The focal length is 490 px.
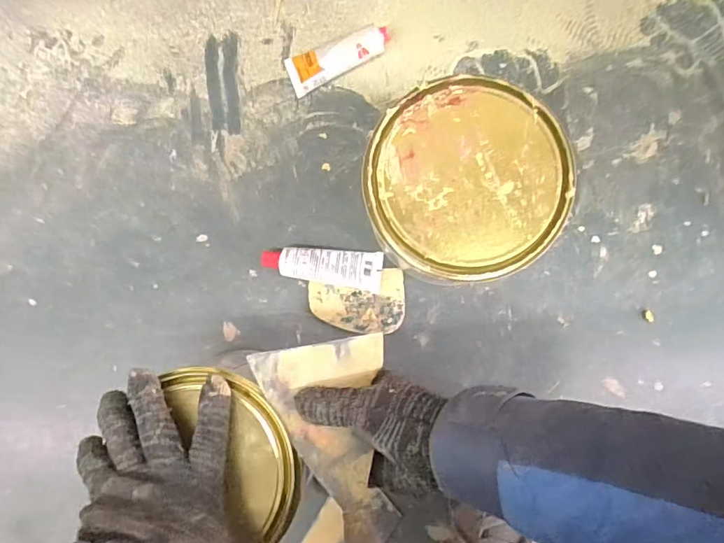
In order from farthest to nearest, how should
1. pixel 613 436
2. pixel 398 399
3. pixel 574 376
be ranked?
pixel 574 376 > pixel 398 399 > pixel 613 436

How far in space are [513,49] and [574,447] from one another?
41.1 cm

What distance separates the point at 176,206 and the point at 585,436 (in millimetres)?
445

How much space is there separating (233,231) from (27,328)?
0.250m

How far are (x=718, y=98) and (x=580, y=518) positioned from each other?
1.547 ft

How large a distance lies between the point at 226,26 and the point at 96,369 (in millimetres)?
399

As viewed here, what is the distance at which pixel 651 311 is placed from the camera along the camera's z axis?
0.502 metres

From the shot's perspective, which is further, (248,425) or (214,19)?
(214,19)

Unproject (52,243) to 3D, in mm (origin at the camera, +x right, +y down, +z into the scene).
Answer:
(-340, -30, 543)

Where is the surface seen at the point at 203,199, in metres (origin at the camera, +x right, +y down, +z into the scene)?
(-0.171, -0.078, 0.534)

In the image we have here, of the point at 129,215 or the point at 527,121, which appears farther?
the point at 129,215

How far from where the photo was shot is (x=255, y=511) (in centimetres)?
37.3

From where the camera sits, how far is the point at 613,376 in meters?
0.502

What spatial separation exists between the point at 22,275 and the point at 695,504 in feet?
2.048

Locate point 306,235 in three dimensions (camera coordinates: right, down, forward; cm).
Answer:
(-5.9, -3.8, 52.5)

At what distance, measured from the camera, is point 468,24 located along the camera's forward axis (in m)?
0.525

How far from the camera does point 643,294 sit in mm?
504

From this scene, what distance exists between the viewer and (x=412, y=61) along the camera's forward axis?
0.527m

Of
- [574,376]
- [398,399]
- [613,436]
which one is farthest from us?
[574,376]

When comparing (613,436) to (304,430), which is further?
(304,430)

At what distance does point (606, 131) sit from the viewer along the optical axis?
1.695 feet

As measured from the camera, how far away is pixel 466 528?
17.50 inches

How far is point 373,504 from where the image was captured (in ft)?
1.652
